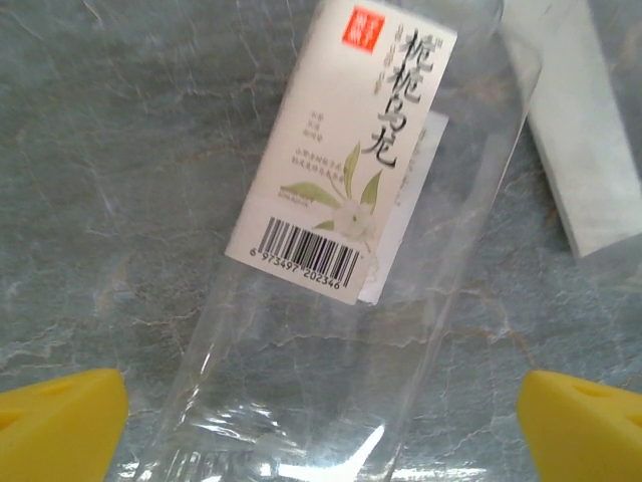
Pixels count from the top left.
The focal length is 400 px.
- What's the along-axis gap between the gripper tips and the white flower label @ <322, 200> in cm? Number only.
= 2.7
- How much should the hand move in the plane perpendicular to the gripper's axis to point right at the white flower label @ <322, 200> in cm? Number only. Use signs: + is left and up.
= [0.0, 3.7]
